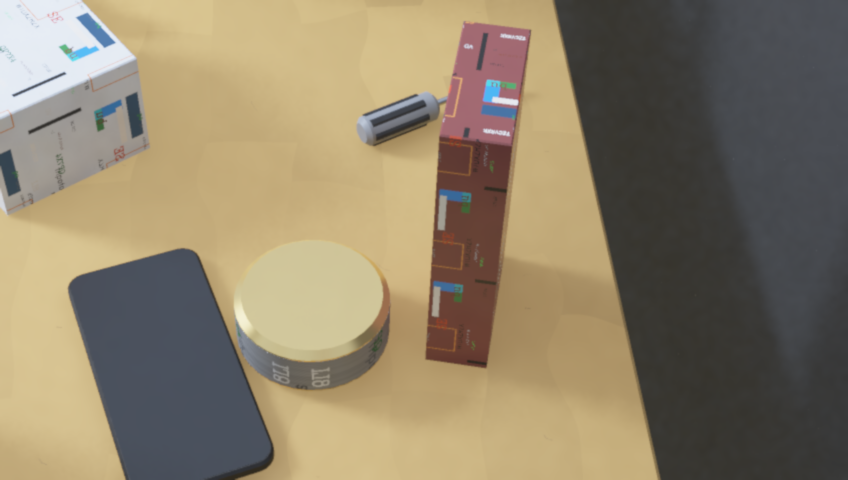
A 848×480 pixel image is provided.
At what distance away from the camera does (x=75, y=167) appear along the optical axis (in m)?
0.862

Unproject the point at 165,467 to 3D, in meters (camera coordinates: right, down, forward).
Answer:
(-0.132, 0.116, 0.731)

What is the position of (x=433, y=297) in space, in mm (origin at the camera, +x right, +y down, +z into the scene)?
(5, 30, 750)

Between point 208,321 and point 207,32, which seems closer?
point 208,321

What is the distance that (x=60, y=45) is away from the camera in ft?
2.762

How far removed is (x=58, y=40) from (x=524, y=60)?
304mm

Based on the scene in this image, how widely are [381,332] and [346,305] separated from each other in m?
0.024

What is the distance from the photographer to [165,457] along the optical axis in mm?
734

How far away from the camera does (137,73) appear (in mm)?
846

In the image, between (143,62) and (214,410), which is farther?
(143,62)

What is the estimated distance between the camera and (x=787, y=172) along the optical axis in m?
0.856

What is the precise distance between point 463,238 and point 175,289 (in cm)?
18.9

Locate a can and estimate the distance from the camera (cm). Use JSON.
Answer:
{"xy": [312, 315], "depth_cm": 76.6}

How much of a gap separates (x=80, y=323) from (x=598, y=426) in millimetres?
290

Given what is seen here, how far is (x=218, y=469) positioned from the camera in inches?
28.78

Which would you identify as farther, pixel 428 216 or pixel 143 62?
pixel 143 62

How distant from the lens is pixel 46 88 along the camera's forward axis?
0.817 metres

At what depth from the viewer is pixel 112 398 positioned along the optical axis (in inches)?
29.82

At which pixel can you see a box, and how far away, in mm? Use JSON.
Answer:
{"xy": [474, 190], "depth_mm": 686}
